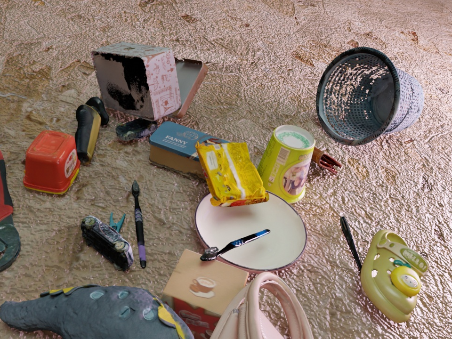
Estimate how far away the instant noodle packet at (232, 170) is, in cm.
75.1
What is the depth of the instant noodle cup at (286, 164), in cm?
83.1
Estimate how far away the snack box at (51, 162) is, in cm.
73.2
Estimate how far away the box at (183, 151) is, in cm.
84.4
